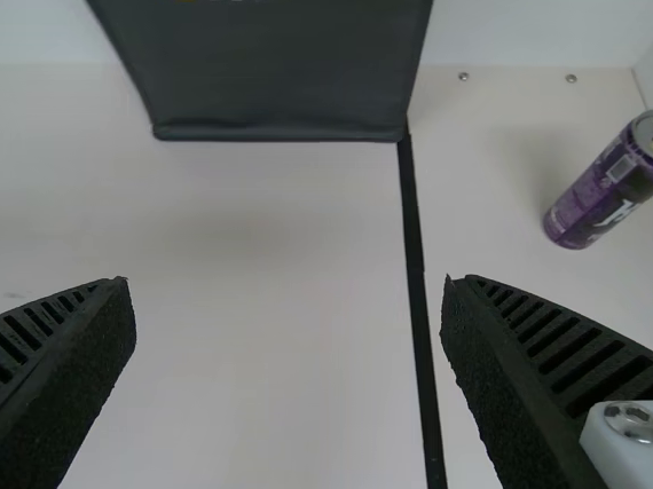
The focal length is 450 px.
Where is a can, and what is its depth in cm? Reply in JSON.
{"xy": [644, 158], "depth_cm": 34.9}
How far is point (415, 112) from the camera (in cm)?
55.1
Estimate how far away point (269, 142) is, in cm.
53.0
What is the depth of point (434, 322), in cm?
44.3
